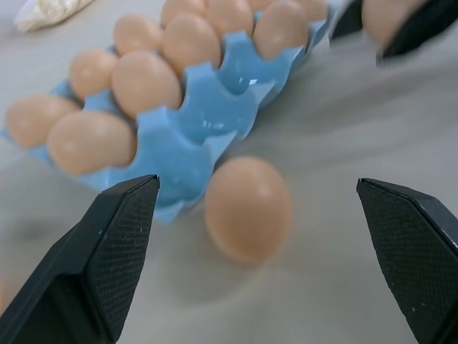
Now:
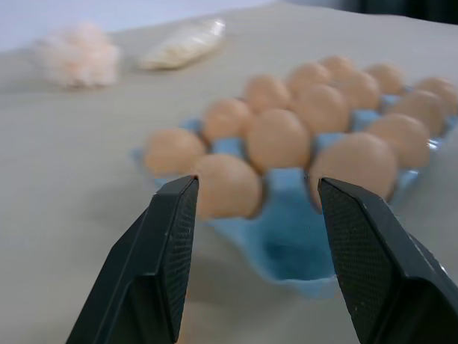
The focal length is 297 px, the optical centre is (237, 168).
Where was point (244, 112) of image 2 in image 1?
[111, 61]
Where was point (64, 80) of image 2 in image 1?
out of view
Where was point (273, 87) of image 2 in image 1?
[140, 27]
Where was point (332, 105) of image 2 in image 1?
[197, 35]
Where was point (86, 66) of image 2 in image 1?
out of view
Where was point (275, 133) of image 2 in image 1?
[136, 78]
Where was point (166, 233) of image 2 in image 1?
on the gripper
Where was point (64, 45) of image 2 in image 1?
out of view
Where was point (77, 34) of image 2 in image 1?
out of view
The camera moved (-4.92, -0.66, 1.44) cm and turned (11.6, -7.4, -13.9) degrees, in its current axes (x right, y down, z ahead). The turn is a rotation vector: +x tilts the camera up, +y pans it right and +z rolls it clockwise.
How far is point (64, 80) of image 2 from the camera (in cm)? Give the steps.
Same point in image 1: out of view, so can't triangulate
Depth ≈ 37.9 cm
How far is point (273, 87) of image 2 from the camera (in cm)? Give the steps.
Same point in image 1: (140, 27)
Lens distortion: small
With the camera's turn undone = (140, 27) rotated by (-11.6, 7.4, 13.9) degrees = (212, 85)
Disparity in x = 212 - 273 = -61 px
Pixels from centre = 212 - 237 = -25 px
Depth = (focal length * move right - pixels from centre * move ahead) / disparity = (297 * (-4.92) - (-25) * 1.44) / (-61) = (-1461.24 - (-36)) / (-61) = -1425.24 / (-61) = 23.4 cm
